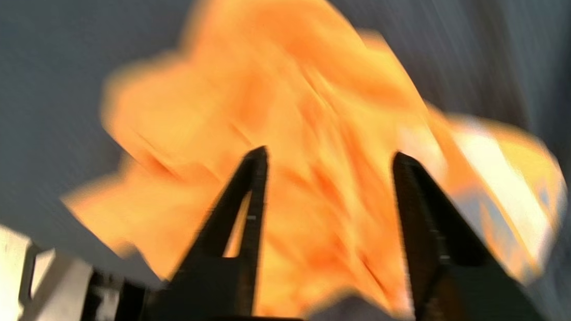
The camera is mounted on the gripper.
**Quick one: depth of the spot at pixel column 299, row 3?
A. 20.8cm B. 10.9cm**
A

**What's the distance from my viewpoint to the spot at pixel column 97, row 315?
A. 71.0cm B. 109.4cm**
A

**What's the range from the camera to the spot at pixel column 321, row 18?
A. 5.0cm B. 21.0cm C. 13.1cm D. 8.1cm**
B

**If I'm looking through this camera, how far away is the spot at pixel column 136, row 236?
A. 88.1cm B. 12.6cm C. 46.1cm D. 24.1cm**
D

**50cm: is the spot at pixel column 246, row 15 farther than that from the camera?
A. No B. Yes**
A

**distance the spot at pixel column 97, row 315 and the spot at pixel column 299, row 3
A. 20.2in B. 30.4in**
B

